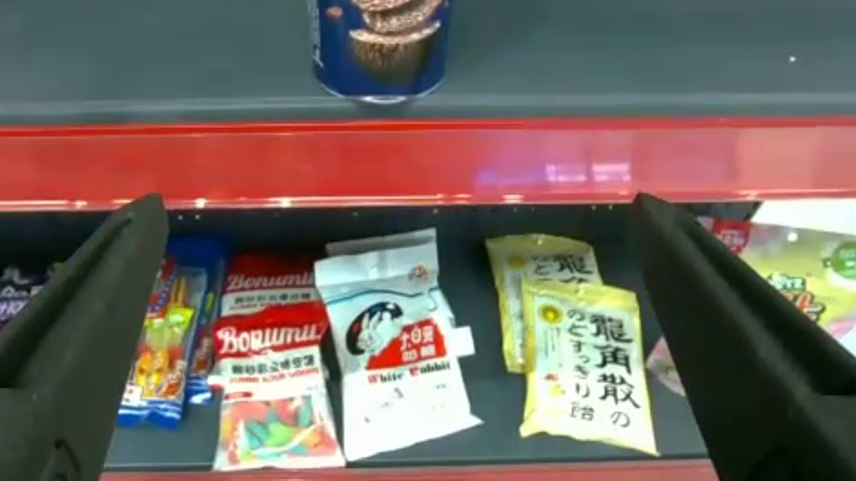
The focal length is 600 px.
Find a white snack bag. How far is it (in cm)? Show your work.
Pixel: (399, 343)
Opposite edges: (383, 253), (414, 443)
Size in the image = sqrt((414 - 383)^2 + (443 - 253)^2) = 193 px
True size: about 20.7 cm
Distance = focal length * true size / size in the image = 600 * 20.7 / 193 = 64.4 cm
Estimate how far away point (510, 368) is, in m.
0.64
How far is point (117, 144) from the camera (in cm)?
27.4
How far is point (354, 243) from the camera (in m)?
0.73
